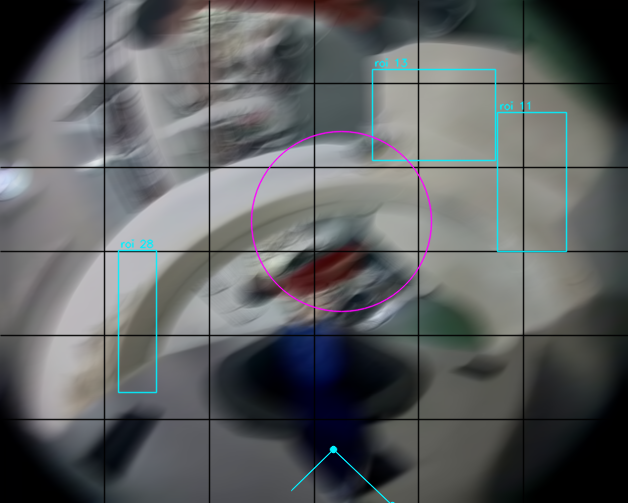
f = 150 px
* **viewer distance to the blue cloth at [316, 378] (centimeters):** 7.5
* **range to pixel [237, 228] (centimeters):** 21.1
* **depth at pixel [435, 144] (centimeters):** 26.6
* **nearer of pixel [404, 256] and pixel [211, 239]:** pixel [211, 239]
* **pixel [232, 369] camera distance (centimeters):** 5.1
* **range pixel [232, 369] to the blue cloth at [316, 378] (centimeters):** 5.3
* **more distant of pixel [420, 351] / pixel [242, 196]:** pixel [242, 196]
